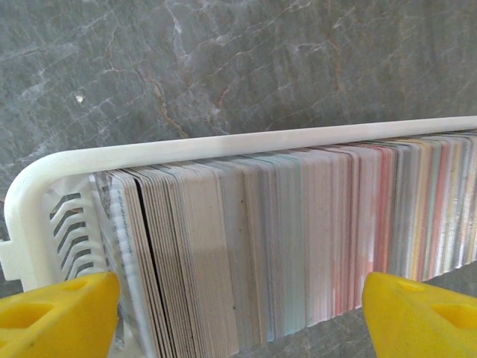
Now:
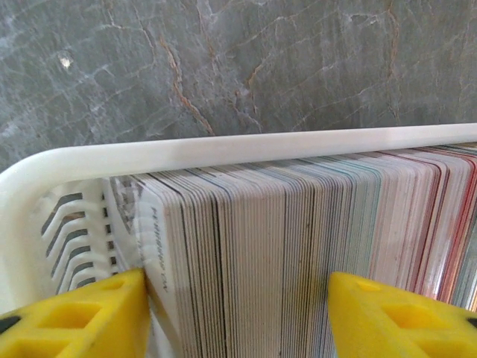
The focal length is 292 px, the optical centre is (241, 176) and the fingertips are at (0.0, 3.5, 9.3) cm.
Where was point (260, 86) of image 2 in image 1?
[228, 105]
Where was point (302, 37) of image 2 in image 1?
[259, 66]
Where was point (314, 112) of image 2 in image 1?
[275, 123]
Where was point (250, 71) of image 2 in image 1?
[219, 94]
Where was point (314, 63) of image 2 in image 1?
[270, 84]
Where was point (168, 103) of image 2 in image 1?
[156, 123]
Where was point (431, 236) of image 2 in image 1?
[356, 211]
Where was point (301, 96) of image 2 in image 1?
[263, 111]
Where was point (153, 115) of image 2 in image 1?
[145, 133]
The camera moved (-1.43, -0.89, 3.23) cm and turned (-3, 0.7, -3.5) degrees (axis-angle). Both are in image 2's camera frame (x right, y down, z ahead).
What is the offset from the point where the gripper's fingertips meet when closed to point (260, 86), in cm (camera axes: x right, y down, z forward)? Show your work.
In image 1: (228, 105)
Lens distortion: small
Without the rotation = (228, 105) rotated by (3, -0.7, 3.5) degrees = (229, 88)
Disparity in x = 229 − 260 = -31 px
Pixels from centre = 229 − 241 = -12 px
Depth = (focal length × move right − pixels from centre × move ahead) ÷ disparity = (292 × (-1.43) − (-12) × 3.23) ÷ (-31) = (-417.56 − (-38.76)) ÷ (-31) = -378.8 ÷ (-31) = 12.2 cm
Right of the camera = (x − centre x) × depth ÷ focal length = (260 − 241) × 12.2 ÷ 292 = 0.8 cm
Down from the camera = (y − centre y) × depth ÷ focal length = (86 − 176) × 12.2 ÷ 292 = -3.8 cm
Offset = (right, down, depth) − fingertips = (0.8, -3.8, 12.2) − (0.0, 3.5, 9.3) = (0.8, -7.3, 2.9) cm
Would closing now pinch that exact spot? no
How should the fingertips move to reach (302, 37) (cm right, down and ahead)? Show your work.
In image 1: (259, 66)
Lens distortion: small
Without the rotation = (259, 66) rotated by (3, -0.7, 3.5) degrees = (263, 50)
Disparity in x = 263 − 302 = -39 px
Pixels from centre = 263 − 241 = 22 px
Depth = (focal length × move right − pixels from centre × move ahead) ÷ disparity = (292 × (-1.43) − 22 × 3.23) ÷ (-39) = (-417.56 − 71.06) ÷ (-39) = -488.62 ÷ (-39) = 12.5 cm
Right of the camera = (x − centre x) × depth ÷ focal length = (302 − 241) × 12.5 ÷ 292 = 2.6 cm
Down from the camera = (y − centre y) × depth ÷ focal length = (37 − 176) × 12.5 ÷ 292 = -6.0 cm
Offset = (right, down, depth) − fingertips = (2.6, -6.0, 12.5) − (0.0, 3.5, 9.3) = (2.6, -9.5, 3.2) cm
Would closing now pinch that exact spot? no
